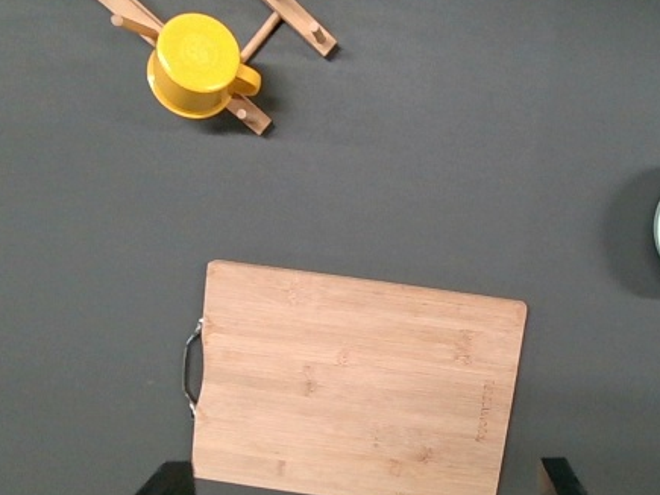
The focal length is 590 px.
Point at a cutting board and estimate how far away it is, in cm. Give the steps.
Position in the image: (349, 389)
Edges: (204, 368), (511, 411)
Size in the image = √((511 - 204)² + (411 - 368)²) = 310 px
Actual size ≈ 32.6 cm
Distance = focal length × actual size / size in the image = 590 × 32.6 / 310 = 62.0 cm
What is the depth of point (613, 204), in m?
0.596
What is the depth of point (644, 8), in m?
0.570
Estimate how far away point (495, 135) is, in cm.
59.0
